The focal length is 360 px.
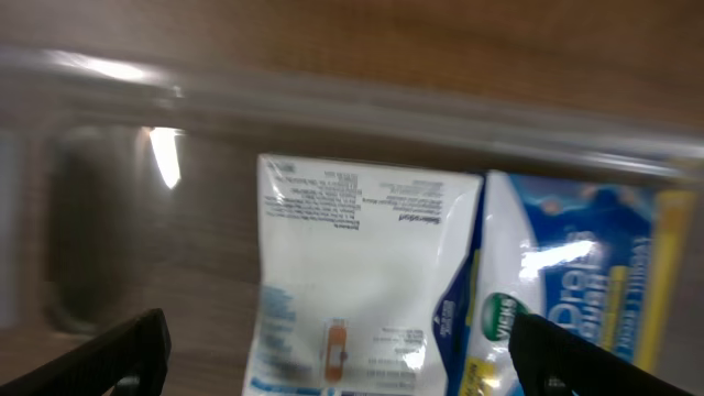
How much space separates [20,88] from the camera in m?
0.171

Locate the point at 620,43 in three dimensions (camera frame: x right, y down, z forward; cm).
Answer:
(13.0, -7.3, 16.9)

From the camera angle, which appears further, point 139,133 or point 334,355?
point 139,133

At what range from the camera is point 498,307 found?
0.138 m

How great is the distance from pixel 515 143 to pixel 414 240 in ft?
0.268

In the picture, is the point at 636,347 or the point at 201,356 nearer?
the point at 636,347

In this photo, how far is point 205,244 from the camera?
0.177m

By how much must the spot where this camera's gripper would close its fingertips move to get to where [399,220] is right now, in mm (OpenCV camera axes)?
(19, -26, 37)

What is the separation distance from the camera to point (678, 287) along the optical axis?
0.182 metres

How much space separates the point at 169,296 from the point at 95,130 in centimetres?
9.0

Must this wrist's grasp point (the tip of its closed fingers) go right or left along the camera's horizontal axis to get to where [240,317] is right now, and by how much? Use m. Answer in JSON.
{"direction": "left", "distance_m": 0.055}

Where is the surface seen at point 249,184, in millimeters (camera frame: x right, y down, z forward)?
(-49, -6, 174)

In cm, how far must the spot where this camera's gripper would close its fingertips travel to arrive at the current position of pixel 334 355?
5.0

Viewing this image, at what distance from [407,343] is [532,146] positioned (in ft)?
0.365

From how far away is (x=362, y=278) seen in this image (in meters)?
0.133

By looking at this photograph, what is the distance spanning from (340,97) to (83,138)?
0.416ft

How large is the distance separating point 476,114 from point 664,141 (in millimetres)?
94

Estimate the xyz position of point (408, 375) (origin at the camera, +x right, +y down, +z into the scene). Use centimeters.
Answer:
(2.4, 7.0, 14.0)

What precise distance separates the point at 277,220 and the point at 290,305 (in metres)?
0.032

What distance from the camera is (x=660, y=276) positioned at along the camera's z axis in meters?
0.141

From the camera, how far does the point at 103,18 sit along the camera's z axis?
167mm

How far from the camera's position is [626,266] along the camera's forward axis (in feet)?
0.460

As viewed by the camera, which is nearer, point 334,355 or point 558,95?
point 334,355

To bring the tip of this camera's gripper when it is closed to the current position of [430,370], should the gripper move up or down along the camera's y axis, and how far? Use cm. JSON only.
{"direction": "down", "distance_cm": 3.3}

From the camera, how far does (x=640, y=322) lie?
0.462 ft
